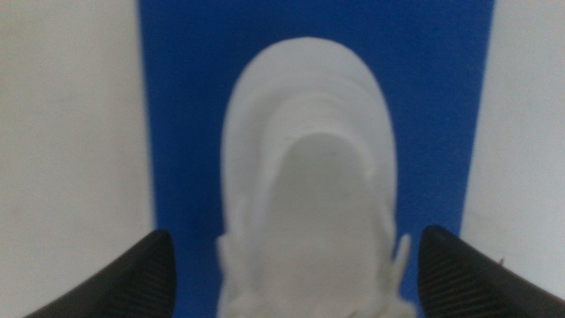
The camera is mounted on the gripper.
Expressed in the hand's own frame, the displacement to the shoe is 0.4 cm to the right, 1.6 cm up and 2.1 cm forward.
